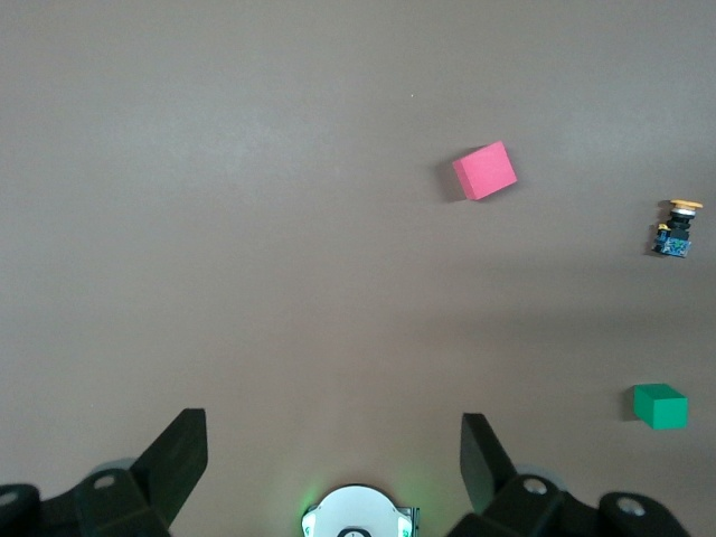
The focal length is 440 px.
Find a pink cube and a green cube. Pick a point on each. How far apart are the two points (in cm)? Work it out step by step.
Pink cube: at (486, 172), depth ≈ 58.3 cm
Green cube: at (660, 405), depth ≈ 64.8 cm
Gap in the image plane ≈ 43.9 cm
Depth gap = 64.8 − 58.3 = 6.5 cm
Distance = √(gap in the image plane² + depth gap²) = √(43.9² + 6.5²) = 44.4 cm
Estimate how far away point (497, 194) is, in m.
0.643
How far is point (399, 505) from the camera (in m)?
0.745
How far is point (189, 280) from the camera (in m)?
0.680
